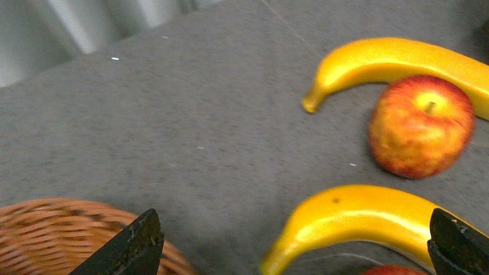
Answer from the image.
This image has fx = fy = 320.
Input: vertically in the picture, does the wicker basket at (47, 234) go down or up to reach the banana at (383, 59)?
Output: up
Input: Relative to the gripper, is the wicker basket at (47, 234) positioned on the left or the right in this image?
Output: left
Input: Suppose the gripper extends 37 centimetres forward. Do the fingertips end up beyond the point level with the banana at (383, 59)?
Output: yes
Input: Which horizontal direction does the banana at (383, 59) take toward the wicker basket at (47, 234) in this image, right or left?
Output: left
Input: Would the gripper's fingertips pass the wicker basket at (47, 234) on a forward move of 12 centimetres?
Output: yes
